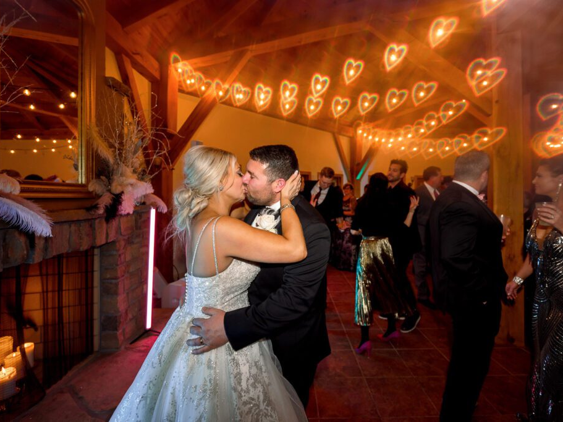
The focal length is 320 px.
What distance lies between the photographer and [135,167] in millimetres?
2949

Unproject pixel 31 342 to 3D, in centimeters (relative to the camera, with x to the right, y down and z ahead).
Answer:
(-206, 108, 252)

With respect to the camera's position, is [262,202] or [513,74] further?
[513,74]

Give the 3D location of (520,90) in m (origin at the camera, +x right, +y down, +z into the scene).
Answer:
(2.47, -1.25, 3.39)

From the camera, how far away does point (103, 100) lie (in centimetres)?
287

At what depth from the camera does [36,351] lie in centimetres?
263

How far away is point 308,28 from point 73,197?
4050 millimetres

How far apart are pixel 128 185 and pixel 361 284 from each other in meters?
2.49

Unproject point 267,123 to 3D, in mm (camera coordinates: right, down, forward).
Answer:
(-365, -2275, 8187)

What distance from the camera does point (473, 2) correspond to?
4151 mm

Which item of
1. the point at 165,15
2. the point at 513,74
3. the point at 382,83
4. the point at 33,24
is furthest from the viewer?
the point at 382,83

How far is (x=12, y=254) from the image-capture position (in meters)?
1.81

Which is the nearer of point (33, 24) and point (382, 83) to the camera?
point (33, 24)

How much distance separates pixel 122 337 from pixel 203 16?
15.2 ft

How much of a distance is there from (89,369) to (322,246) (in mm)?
2548

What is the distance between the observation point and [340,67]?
7734mm

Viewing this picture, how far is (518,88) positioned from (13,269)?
4.92 metres

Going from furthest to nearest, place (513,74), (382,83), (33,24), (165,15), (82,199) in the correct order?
(382,83) → (165,15) → (513,74) → (82,199) → (33,24)

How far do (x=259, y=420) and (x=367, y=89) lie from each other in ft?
31.2

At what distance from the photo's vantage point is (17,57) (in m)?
1.94

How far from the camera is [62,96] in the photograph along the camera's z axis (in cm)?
237

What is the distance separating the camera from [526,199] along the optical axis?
4.30 meters

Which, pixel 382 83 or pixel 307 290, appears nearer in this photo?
pixel 307 290
